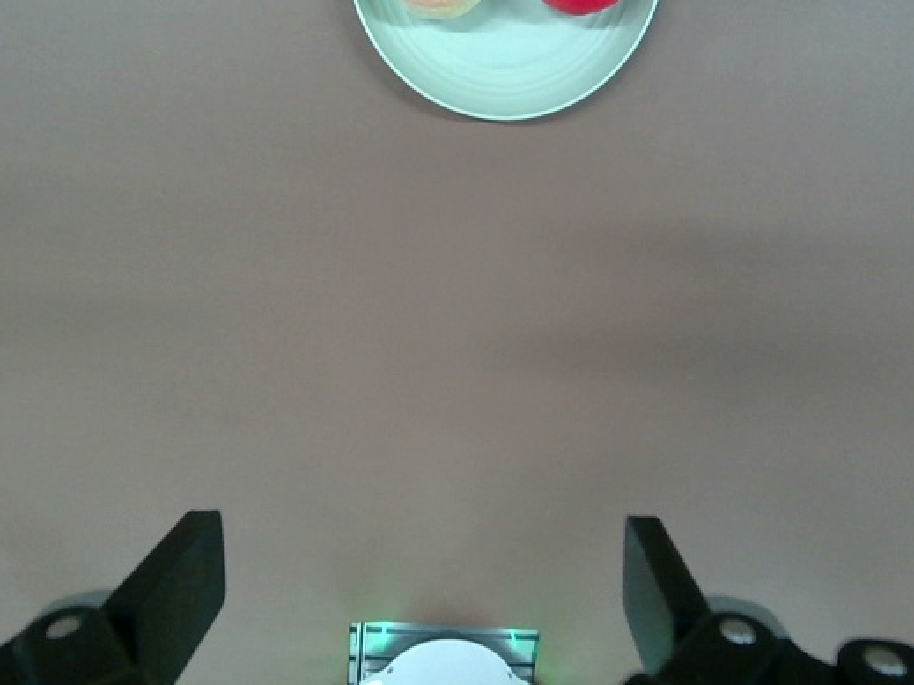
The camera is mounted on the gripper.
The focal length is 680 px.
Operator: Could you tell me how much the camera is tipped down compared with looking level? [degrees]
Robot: 67°
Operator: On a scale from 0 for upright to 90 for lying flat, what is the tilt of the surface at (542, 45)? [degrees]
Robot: 88°
